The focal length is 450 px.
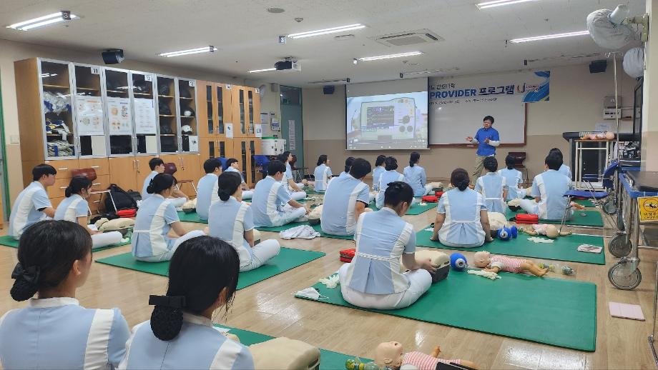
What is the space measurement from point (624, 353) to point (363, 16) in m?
4.97

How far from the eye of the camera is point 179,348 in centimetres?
123

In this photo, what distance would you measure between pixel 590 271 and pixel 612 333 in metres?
1.36

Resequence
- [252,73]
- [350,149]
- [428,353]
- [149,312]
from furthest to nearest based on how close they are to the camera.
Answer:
[350,149] > [252,73] > [149,312] > [428,353]

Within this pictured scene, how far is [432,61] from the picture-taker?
31.5ft

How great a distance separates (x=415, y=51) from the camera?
27.9ft

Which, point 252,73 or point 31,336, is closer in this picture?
point 31,336

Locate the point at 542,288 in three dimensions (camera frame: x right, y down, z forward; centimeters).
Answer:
(165, 80, 346)

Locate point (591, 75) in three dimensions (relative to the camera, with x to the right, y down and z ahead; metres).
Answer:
(6.13, -2.56, 10.44)

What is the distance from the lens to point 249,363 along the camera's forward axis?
129 cm

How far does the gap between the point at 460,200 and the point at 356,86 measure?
9213mm

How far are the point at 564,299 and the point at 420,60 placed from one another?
709 centimetres

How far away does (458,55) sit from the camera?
8.93m

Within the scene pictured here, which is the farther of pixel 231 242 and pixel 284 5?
pixel 284 5

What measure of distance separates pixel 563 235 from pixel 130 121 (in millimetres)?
7082

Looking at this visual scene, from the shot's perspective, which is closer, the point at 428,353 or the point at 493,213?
the point at 428,353

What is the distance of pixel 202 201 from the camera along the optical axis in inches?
248

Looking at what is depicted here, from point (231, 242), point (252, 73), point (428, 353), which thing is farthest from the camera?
point (252, 73)

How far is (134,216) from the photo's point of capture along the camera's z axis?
6.85 metres

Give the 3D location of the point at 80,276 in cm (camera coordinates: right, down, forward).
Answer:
(-84, 31, 152)

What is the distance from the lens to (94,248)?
507cm

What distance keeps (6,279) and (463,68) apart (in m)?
9.72

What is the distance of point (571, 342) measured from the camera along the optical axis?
255 centimetres
